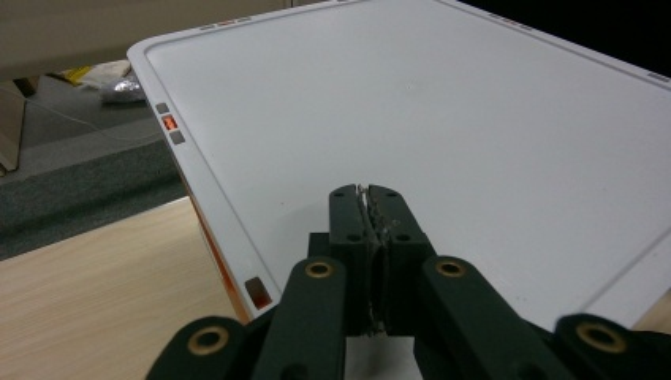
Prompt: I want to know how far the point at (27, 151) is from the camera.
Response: 1351 mm

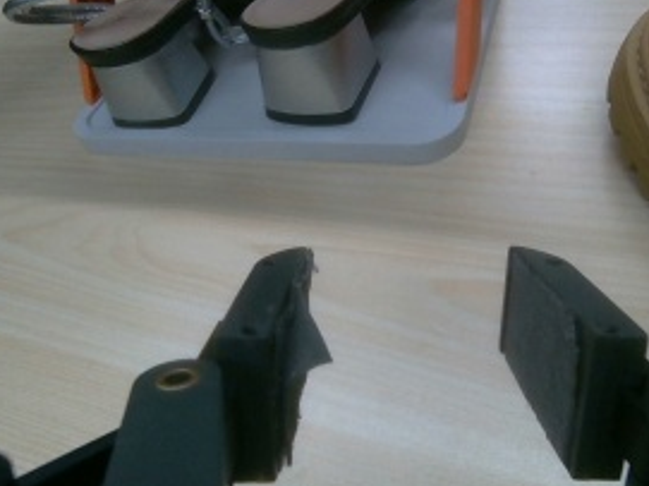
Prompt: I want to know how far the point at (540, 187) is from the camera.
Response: 215 mm

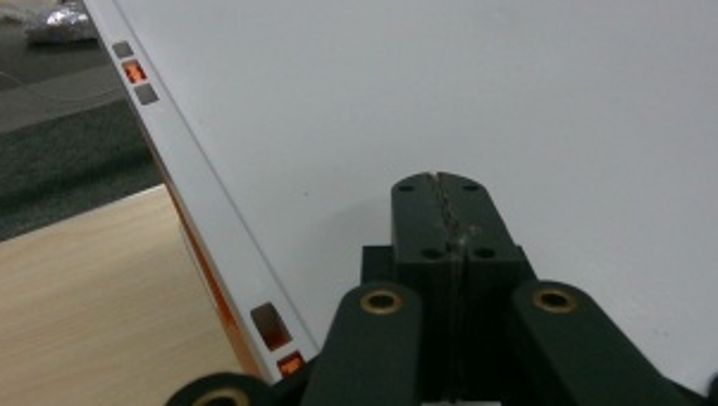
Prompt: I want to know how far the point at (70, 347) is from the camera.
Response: 284 mm

